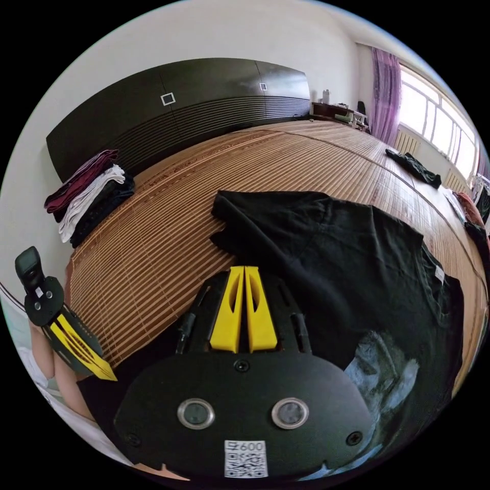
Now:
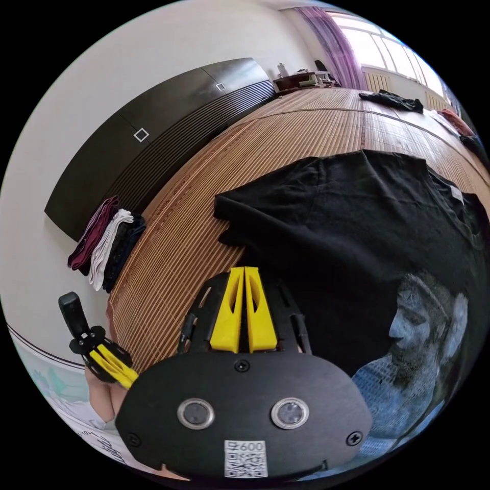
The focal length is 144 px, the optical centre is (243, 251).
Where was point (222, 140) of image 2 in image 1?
[242, 137]
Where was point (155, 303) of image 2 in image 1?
[120, 281]
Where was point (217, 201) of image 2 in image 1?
[218, 198]
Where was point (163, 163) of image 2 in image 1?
[175, 135]
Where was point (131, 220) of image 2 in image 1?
[121, 181]
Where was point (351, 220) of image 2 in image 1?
[340, 268]
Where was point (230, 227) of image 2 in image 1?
[225, 231]
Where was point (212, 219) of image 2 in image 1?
[207, 215]
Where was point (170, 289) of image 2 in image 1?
[140, 272]
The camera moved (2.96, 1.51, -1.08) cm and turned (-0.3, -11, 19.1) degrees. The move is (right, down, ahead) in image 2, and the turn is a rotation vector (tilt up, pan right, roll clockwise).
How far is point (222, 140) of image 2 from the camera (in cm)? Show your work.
Match in image 1: (242, 137)
Lens distortion: too large to triangulate
Estimated depth ≈ 65.2 cm
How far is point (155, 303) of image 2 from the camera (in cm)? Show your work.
Match in image 1: (120, 281)
Lens distortion: too large to triangulate
Estimated depth ≈ 31.0 cm
